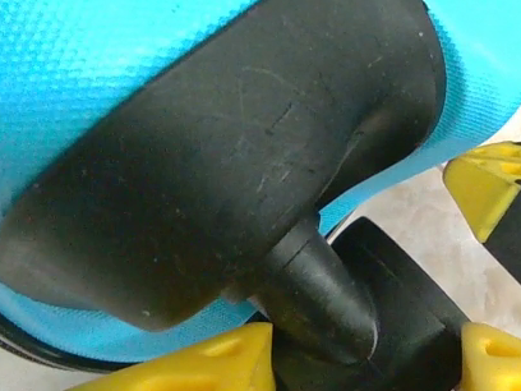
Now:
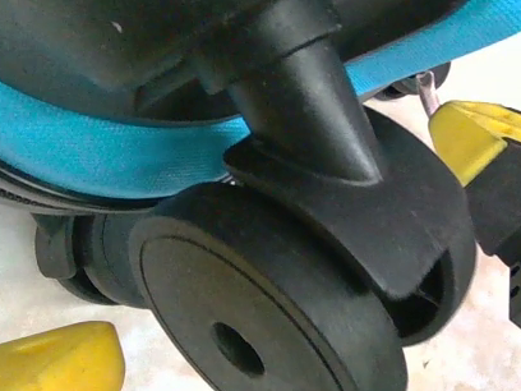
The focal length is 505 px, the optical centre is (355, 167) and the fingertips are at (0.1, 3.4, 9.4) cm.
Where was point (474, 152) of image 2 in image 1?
[492, 199]
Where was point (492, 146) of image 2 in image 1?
[507, 191]
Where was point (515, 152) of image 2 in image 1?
out of view
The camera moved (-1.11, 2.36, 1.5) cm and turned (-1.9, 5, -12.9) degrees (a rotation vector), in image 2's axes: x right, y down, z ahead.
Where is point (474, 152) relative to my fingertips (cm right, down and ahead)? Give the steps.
Same point in image 1: (492, 199)
Lens distortion: small
Without the rotation = (492, 199) rotated by (1.9, -5, 12.9) degrees = (437, 206)
Parallax in y = 206 - 152 = 54 px
Pixels from centre = 206 - 167 = 39 px
Depth = (focal length × move down - pixels from centre × move ahead) / parallax = (505 × 2.36 - 39 × 1.5) / 54 = (1191.8 - 58.5) / 54 = 1133.3 / 54 = 21.0 cm
Right of the camera = (x - centre x) × depth / focal length = (474 - 355) × 21.0 / 505 = 4.9 cm
Down from the camera = (y - centre y) × depth / focal length = (152 - 167) × 21.0 / 505 = -0.6 cm
Offset = (right, down, depth) - fingertips = (4.9, -0.6, 21.0) - (0.1, 3.4, 9.4) = (4.8, -4.0, 11.6) cm
Between the fingers? no
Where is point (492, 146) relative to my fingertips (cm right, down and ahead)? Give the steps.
Same point in image 1: (507, 191)
Lens distortion: small
Without the rotation = (507, 191) rotated by (1.9, -5, 12.9) degrees = (453, 202)
Parallax in y = 202 - 146 = 56 px
Pixels from centre = 202 - 167 = 35 px
Depth = (focal length × move down - pixels from centre × move ahead) / parallax = (505 × 2.36 - 35 × 1.5) / 56 = (1191.8 - 52.5) / 56 = 1139.3 / 56 = 20.3 cm
Right of the camera = (x - centre x) × depth / focal length = (492 - 355) × 20.3 / 505 = 5.5 cm
Down from the camera = (y - centre y) × depth / focal length = (146 - 167) × 20.3 / 505 = -0.8 cm
Offset = (right, down, depth) - fingertips = (5.5, -0.8, 20.3) - (0.1, 3.4, 9.4) = (5.4, -4.2, 10.9) cm
Between the fingers? no
